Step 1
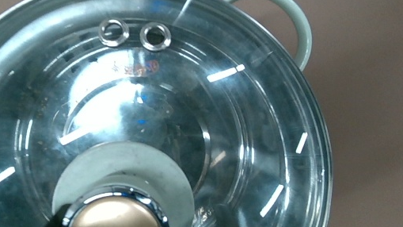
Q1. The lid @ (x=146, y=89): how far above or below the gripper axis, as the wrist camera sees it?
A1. up by 0.066 m

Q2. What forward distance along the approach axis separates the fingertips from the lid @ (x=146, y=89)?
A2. 0.037 m

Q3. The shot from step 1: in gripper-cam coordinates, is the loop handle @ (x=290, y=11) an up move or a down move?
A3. up

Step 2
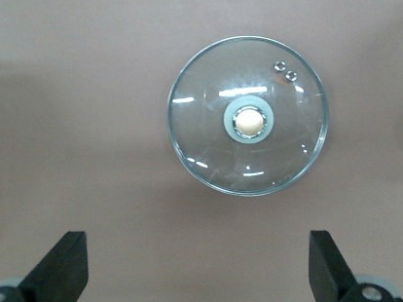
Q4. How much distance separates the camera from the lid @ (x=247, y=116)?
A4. 0.503 m

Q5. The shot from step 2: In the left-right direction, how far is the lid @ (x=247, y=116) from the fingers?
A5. right by 0.043 m

